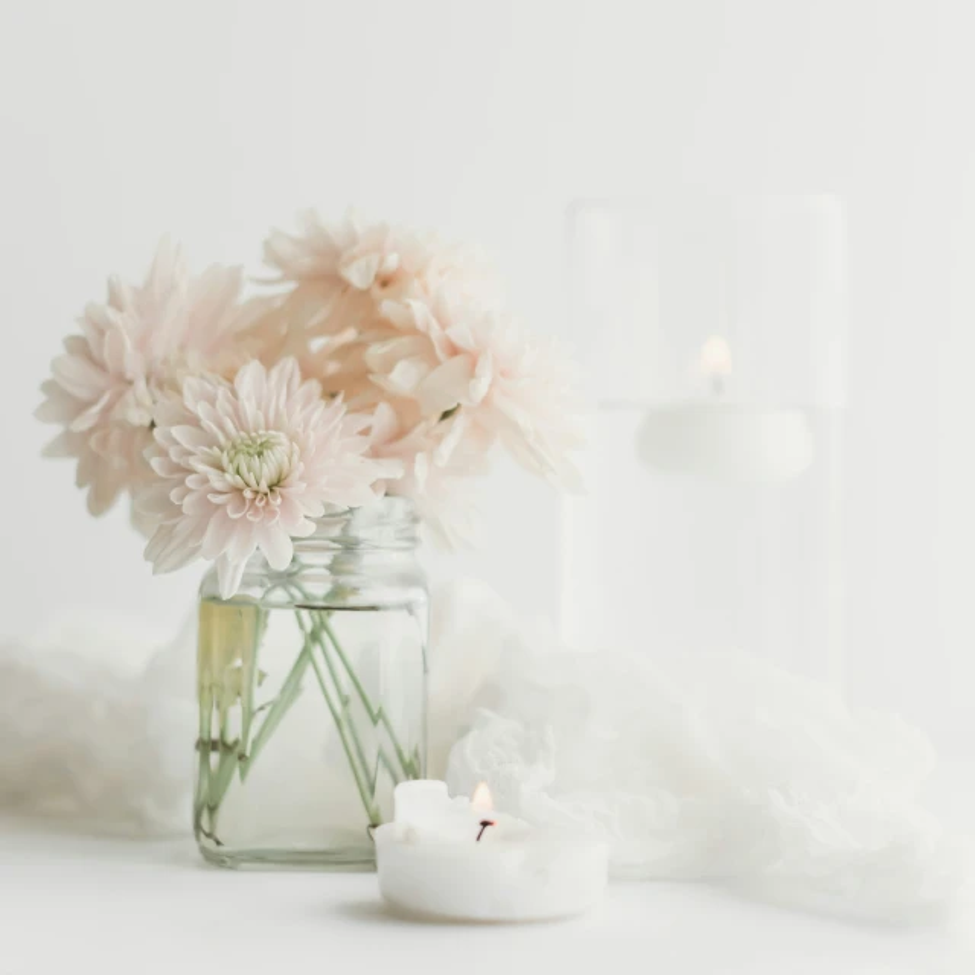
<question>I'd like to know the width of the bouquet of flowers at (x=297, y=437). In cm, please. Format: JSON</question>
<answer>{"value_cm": 14}</answer>
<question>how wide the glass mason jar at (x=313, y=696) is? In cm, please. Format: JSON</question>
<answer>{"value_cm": 7}</answer>
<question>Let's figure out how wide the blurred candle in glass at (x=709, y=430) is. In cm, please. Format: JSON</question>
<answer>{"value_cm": 10}</answer>
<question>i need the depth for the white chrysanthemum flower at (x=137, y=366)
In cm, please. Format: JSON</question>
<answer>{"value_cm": 76}</answer>
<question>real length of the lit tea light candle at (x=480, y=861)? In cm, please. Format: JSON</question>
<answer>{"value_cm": 7}</answer>
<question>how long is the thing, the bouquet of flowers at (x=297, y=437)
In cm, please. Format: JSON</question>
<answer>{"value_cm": 20}</answer>
